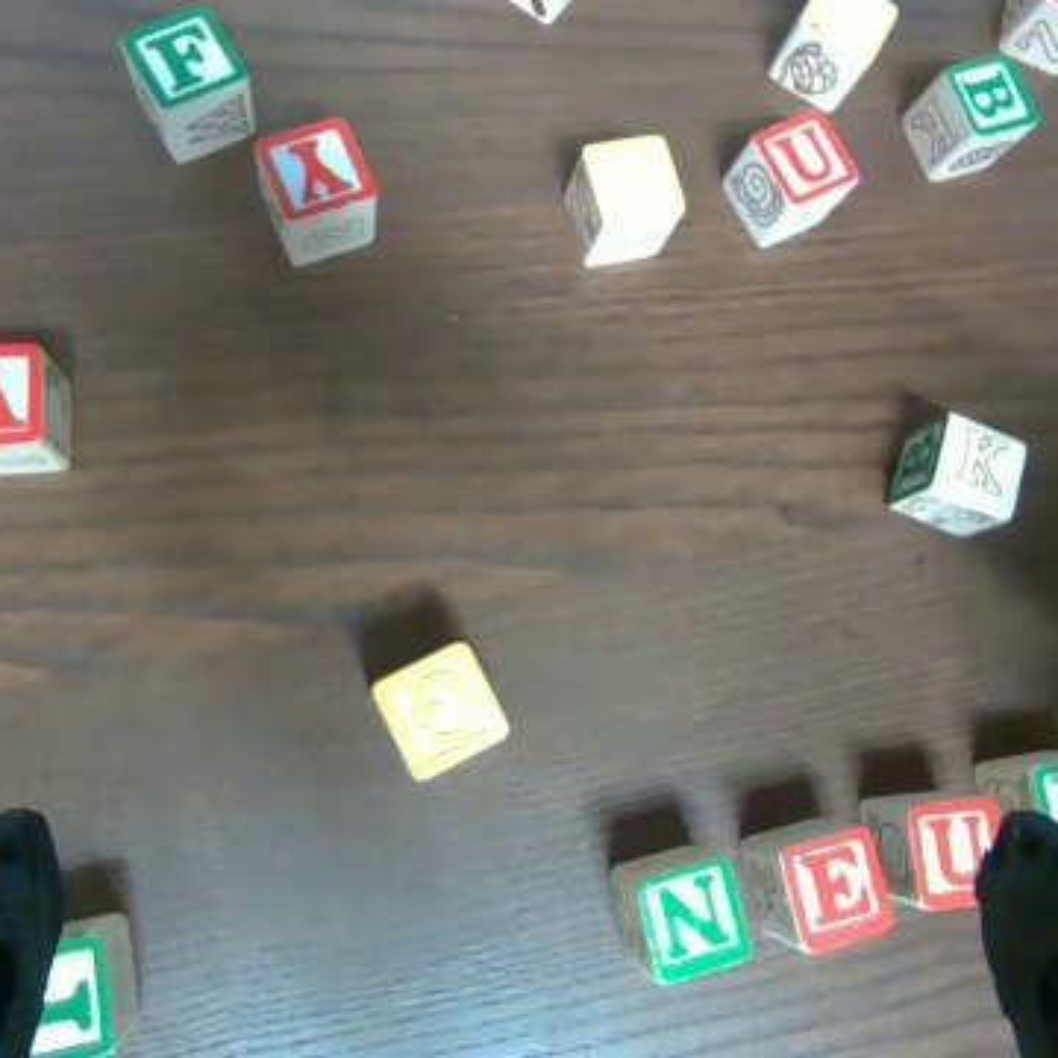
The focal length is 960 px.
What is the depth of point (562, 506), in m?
0.32
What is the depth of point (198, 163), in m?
0.32
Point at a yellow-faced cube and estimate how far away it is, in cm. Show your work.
Position in the image: (442, 715)
Edge pixels: (392, 736), (489, 687)
Size in the image = √((489 − 392)² + (736 − 687)²) = 109 px
Physical size ≈ 3.0 cm
Depth = focal length × physical size ÷ size in the image = 960 × 3.0 ÷ 109 = 26.4 cm
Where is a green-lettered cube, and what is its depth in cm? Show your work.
Position in the image: (189, 72)
Edge pixels: (142, 103), (243, 63)
Size in the image = √((243 − 142)² + (103 − 63)²) = 109 px
Physical size ≈ 3.4 cm
Depth = focal length × physical size ÷ size in the image = 960 × 3.4 ÷ 109 = 29.9 cm
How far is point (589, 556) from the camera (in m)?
0.32
